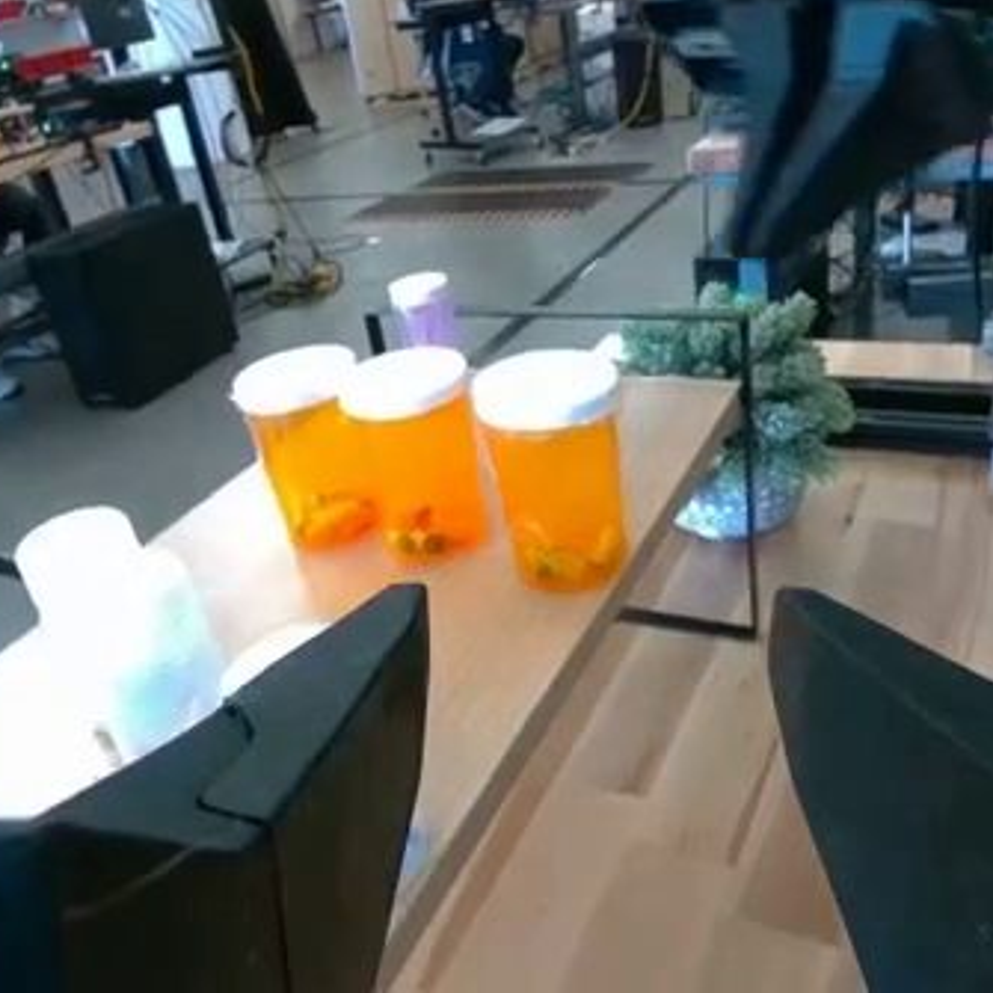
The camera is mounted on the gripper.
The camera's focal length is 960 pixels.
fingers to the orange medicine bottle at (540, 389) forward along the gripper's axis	8 in
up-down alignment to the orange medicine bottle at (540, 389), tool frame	1 in down
